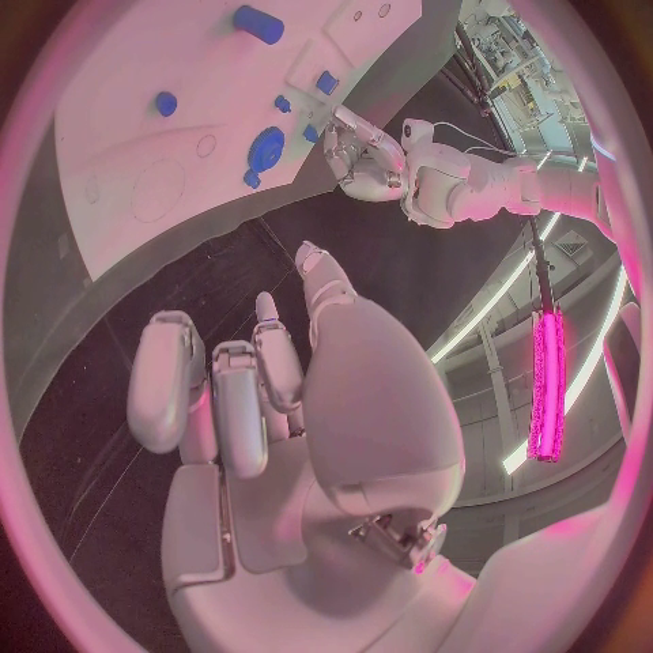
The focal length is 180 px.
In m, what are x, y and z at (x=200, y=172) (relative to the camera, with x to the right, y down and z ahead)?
(-0.136, -0.140, 0.154)

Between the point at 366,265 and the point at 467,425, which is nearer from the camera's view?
the point at 366,265

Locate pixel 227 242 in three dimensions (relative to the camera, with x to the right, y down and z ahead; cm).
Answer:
(-41.6, -29.9, 73.3)

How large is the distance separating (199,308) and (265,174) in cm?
56.0

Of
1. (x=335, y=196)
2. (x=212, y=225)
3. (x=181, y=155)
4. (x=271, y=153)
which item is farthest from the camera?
(x=335, y=196)

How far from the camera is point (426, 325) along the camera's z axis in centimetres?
111.0

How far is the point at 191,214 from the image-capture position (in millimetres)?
189

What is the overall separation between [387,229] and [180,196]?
99.1 centimetres

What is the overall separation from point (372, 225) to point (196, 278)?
2.910 ft

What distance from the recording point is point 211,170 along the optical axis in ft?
0.547

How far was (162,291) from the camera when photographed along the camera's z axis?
54.4cm

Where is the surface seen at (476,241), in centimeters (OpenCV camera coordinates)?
(101.3, -43.8, 88.5)

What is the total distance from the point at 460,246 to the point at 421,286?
0.345 meters

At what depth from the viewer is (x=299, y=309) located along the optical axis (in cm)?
93.2

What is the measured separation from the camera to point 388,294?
1.062 m

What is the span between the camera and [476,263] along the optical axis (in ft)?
3.063

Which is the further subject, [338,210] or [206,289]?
[338,210]

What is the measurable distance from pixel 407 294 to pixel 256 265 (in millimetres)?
872

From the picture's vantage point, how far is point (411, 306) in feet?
3.525

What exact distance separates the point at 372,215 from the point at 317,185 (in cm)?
49.2

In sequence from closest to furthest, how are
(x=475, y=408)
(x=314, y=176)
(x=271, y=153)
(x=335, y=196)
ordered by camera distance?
(x=271, y=153), (x=314, y=176), (x=335, y=196), (x=475, y=408)

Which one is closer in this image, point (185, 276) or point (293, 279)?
point (185, 276)

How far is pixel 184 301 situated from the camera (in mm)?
603
